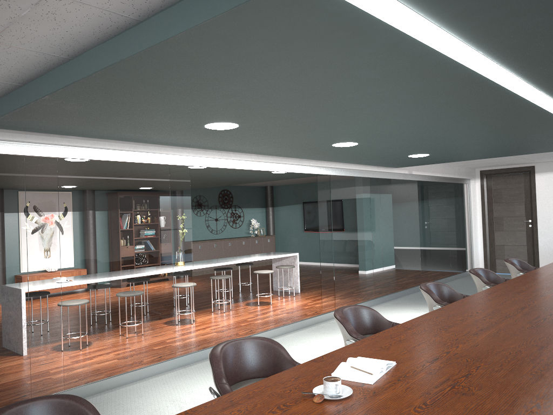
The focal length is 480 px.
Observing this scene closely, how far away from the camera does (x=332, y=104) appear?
2925 mm

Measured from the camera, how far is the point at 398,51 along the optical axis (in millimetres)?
1998

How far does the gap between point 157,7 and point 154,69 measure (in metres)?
0.32

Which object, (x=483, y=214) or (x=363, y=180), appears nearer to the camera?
(x=363, y=180)

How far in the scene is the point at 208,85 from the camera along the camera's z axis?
239 cm

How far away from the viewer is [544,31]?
1.83 metres

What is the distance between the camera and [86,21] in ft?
6.46

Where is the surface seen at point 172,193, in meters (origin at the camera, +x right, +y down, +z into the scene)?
(-0.97, -0.13, 4.47)

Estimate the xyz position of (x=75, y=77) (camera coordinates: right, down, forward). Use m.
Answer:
(-0.95, -0.61, 2.27)

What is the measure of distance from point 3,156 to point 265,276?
25.6 feet

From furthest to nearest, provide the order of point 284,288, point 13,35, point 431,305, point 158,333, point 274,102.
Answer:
point 284,288 > point 158,333 > point 431,305 > point 274,102 > point 13,35

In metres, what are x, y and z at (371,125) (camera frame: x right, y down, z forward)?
(0.73, -0.63, 3.69)

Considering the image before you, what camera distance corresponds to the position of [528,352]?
216 cm

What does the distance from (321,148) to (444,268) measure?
5136 millimetres

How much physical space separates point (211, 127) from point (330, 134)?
111 centimetres

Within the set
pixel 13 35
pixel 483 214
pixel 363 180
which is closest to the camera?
pixel 13 35

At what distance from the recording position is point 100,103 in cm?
268

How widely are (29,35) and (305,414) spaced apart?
6.30 ft

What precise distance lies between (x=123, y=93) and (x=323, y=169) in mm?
3960

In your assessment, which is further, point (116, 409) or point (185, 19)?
point (116, 409)

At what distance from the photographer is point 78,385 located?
3.74 meters

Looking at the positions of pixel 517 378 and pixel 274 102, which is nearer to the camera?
pixel 517 378

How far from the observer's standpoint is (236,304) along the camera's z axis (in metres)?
7.51
